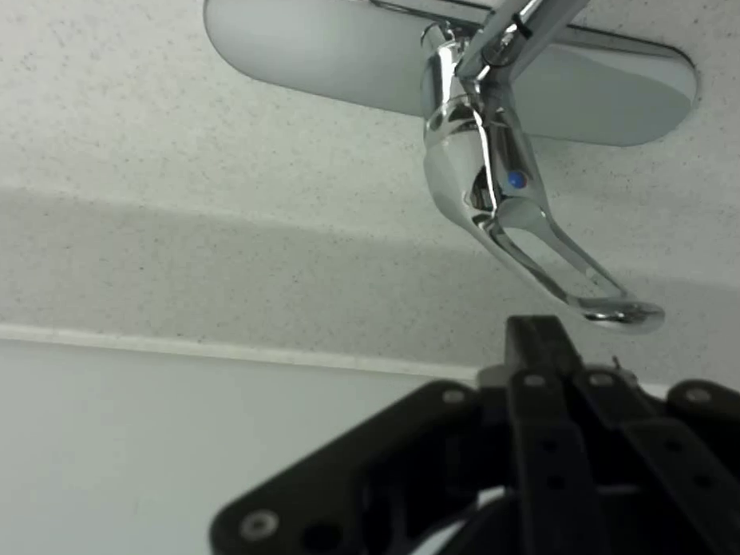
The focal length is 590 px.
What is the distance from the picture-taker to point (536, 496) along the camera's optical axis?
0.272ft

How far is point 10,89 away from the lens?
13.13 inches

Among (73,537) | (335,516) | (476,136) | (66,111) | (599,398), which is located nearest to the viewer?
(335,516)

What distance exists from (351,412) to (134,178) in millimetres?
198

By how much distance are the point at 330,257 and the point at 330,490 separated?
301 mm

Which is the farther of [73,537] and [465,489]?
[73,537]

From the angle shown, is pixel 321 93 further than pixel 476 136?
Yes

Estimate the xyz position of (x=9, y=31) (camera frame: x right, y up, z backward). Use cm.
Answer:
(-17.8, 12.2, -30.8)

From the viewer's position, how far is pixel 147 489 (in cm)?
29.9

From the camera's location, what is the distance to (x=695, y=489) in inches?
3.26

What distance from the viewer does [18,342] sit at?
33.7 centimetres

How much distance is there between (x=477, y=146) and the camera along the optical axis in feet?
0.79

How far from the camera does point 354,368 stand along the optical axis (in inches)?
13.92

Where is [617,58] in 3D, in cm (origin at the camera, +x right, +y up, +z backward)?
(12.5, 11.1, -28.6)

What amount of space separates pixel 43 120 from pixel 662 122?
0.35 m

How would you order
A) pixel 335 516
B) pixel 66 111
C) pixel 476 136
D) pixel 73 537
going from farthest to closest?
1. pixel 66 111
2. pixel 73 537
3. pixel 476 136
4. pixel 335 516

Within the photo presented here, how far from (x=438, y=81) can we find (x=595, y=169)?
0.449 ft

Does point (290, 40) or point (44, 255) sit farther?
point (44, 255)

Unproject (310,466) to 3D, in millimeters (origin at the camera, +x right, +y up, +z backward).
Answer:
(-10, -32, -100)

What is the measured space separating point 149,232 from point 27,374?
105 mm

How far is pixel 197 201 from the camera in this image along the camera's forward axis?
0.39 meters

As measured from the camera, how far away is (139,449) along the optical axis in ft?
1.02

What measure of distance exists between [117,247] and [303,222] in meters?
0.11
